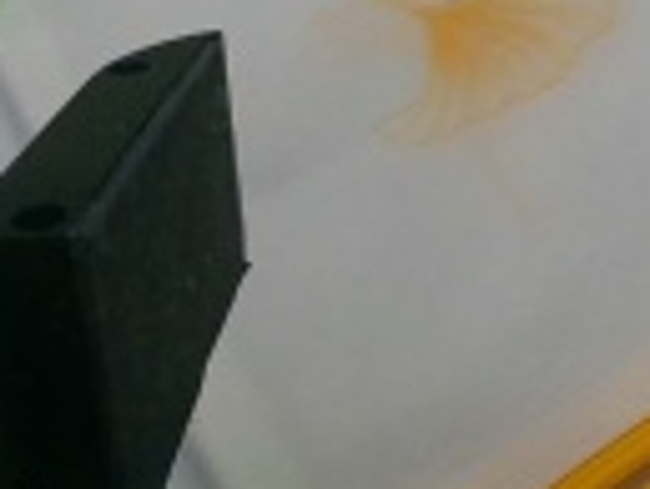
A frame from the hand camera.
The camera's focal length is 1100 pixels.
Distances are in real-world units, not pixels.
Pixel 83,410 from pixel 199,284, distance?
They're about 20 mm apart.

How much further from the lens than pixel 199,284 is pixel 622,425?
55 mm, approximately.

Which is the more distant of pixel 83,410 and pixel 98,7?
The farther one is pixel 98,7.

